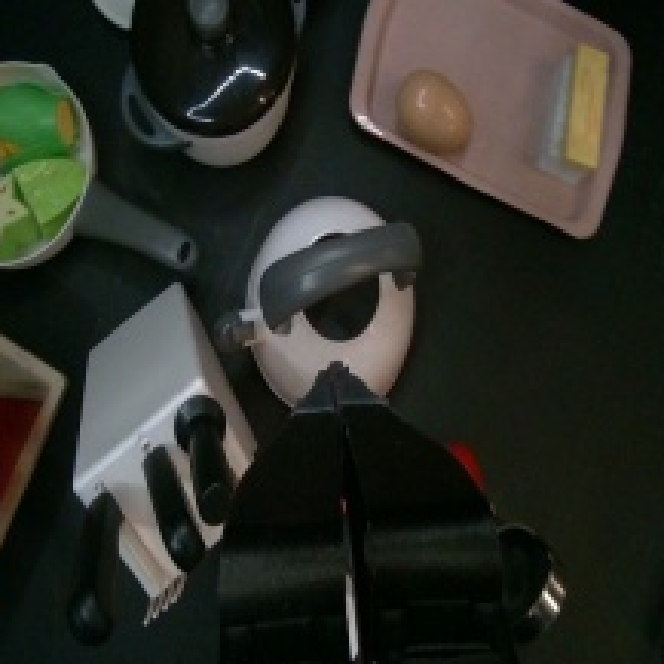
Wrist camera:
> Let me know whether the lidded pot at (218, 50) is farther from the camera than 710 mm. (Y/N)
N
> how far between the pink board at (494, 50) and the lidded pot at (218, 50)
236 mm
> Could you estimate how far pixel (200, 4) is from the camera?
321 mm
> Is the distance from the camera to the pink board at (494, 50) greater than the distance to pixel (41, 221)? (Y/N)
Y
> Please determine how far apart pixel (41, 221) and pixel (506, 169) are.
362 mm
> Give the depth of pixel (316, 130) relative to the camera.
387 mm
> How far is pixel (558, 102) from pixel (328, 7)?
201 mm
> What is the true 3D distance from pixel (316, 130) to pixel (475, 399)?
204 mm
